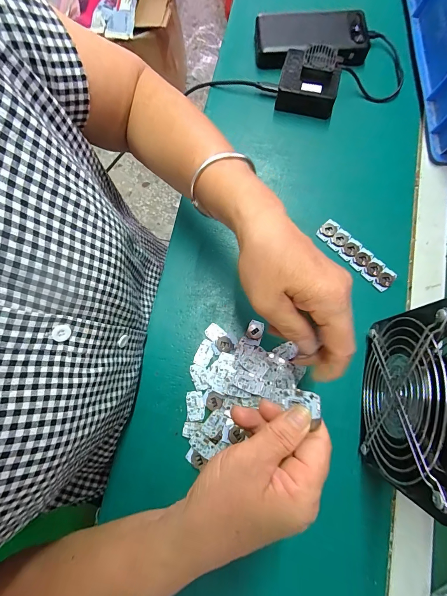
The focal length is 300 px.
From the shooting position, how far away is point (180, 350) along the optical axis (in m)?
0.346

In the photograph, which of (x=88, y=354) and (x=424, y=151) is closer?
(x=88, y=354)

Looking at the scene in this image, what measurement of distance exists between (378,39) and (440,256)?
13.47 inches

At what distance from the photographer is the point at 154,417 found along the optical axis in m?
0.331

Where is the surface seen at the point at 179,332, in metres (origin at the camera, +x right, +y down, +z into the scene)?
(-0.052, 0.041, 0.351)

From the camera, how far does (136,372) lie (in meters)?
0.314

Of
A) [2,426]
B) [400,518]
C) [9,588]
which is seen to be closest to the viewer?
[2,426]

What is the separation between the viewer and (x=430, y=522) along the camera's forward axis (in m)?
0.297

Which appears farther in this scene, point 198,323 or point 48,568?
point 198,323

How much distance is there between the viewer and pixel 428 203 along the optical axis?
38.5cm

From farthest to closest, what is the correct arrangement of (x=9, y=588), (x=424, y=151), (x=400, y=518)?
1. (x=424, y=151)
2. (x=400, y=518)
3. (x=9, y=588)

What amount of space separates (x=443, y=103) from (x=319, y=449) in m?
0.456

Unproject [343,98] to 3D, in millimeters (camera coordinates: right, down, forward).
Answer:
(171, -284, 421)

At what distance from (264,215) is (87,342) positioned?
0.167 meters

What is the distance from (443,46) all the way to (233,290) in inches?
16.95

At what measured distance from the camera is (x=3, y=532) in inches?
7.54

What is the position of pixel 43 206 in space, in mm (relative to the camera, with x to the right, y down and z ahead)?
(-117, -60, 192)

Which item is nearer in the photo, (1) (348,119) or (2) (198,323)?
(2) (198,323)

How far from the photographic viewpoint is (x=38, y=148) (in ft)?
0.610

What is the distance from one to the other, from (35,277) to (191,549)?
195 mm

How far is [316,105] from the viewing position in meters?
0.397

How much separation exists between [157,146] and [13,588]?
1.205ft

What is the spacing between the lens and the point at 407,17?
448 mm
